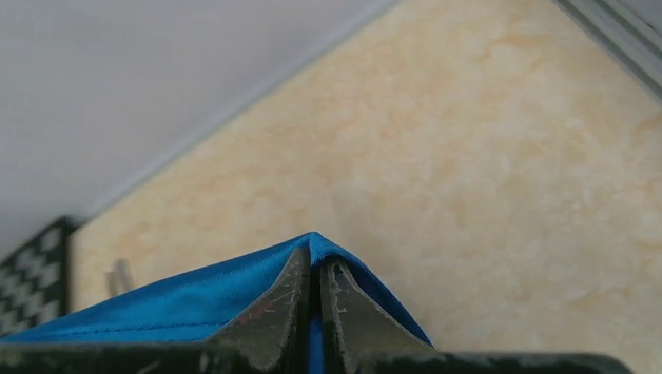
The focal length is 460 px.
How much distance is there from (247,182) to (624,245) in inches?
17.77

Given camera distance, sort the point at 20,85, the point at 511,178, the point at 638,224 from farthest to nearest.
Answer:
the point at 20,85 → the point at 511,178 → the point at 638,224

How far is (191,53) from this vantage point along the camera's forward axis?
63.5 centimetres

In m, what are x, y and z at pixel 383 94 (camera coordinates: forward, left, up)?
(0.586, -0.067, 0.119)

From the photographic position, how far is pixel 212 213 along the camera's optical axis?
650mm

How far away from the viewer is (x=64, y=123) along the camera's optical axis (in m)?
0.663

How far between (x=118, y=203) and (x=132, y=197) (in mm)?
31

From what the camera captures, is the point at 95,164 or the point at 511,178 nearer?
the point at 511,178

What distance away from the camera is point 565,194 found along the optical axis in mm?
431

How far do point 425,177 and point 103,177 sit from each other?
55.2cm

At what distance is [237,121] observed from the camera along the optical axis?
70.2 cm

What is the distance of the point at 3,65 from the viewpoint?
1.867 ft

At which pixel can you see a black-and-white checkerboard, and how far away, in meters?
[20,291], 0.771 meters

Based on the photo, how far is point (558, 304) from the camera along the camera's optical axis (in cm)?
39.8

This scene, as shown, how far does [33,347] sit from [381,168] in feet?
1.698

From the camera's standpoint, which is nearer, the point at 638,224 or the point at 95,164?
the point at 638,224

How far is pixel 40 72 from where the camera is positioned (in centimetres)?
59.0

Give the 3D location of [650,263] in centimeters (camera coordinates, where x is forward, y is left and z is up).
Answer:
(37.7, -26.8, -6.4)
